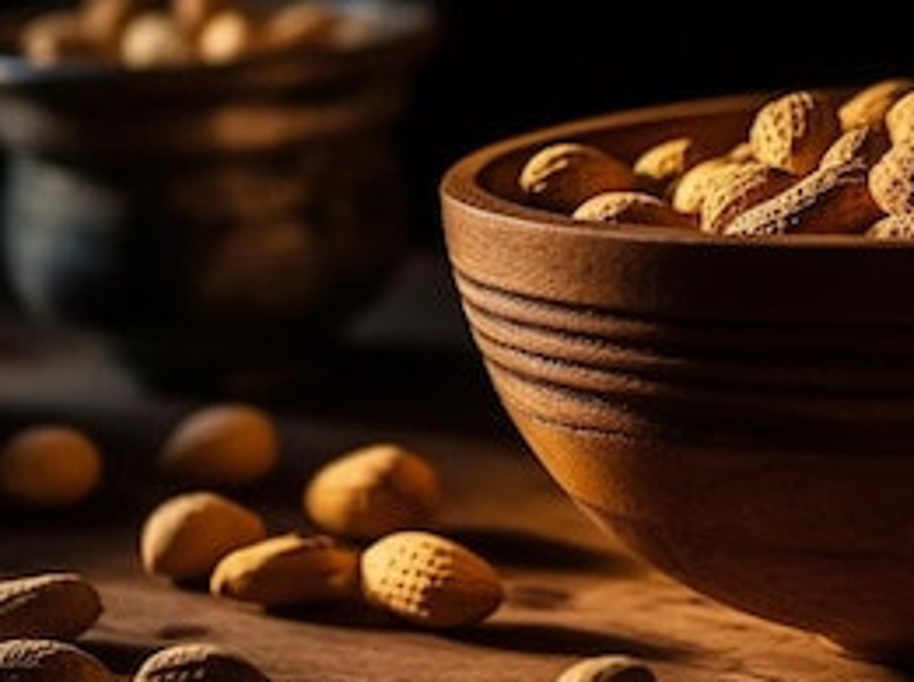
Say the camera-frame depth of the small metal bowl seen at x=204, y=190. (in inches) Around 40.2 inches.
